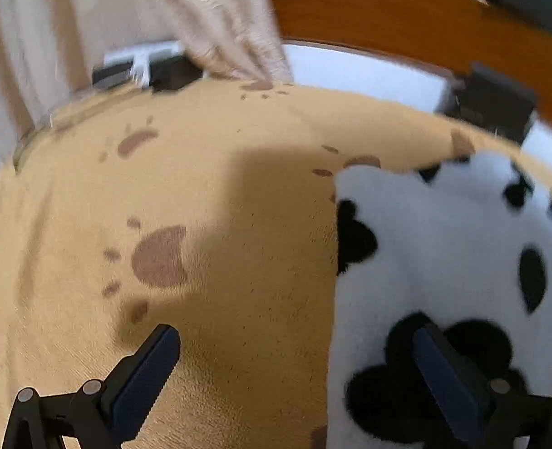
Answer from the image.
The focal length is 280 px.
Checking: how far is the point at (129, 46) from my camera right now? 34.8 cm
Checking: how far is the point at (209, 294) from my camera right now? 13.4 cm
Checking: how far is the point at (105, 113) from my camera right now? 28.1 cm
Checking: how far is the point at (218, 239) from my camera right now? 15.6 cm
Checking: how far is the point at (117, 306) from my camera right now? 12.8 cm
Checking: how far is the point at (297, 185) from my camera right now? 18.3 cm
